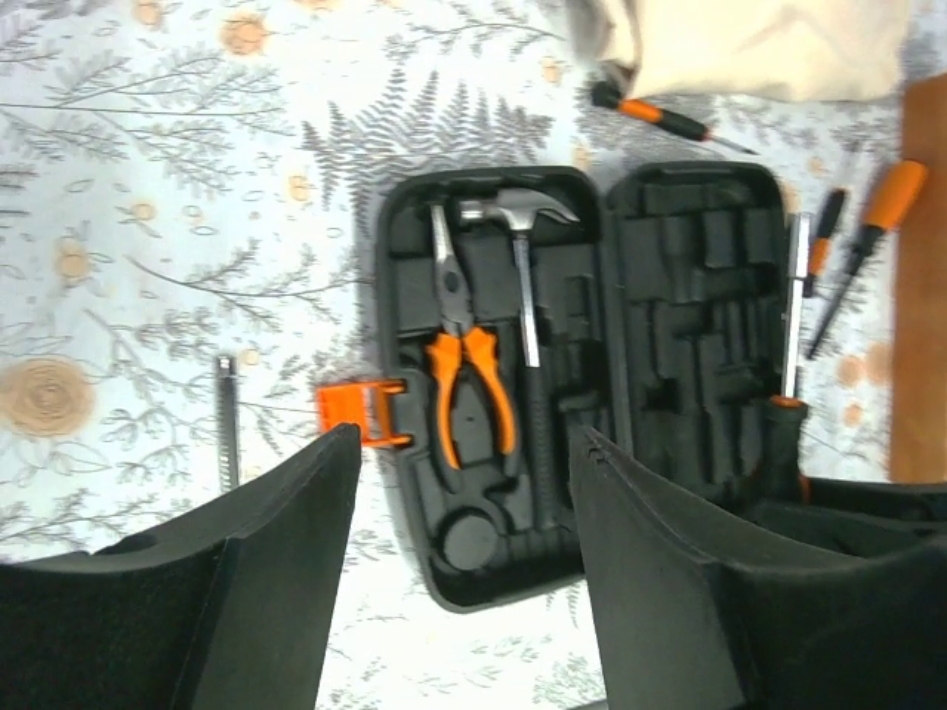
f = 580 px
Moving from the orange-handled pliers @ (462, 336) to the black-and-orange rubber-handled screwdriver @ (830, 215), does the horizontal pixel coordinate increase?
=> yes
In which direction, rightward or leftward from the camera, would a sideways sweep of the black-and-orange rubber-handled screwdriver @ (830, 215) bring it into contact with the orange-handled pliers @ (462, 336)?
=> leftward
